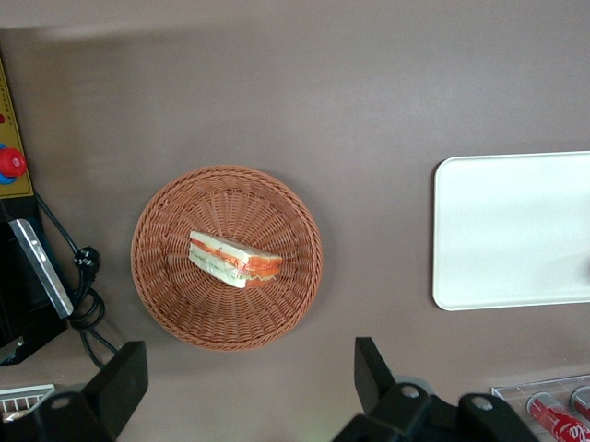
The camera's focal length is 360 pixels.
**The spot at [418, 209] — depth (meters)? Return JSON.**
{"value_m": 0.600}

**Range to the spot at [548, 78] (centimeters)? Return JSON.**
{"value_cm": 57.4}

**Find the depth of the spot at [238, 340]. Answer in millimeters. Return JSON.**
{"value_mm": 574}

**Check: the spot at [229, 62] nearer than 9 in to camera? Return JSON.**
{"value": false}

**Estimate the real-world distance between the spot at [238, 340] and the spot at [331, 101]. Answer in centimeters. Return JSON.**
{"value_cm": 41.0}

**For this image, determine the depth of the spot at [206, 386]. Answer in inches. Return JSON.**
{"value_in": 25.2}

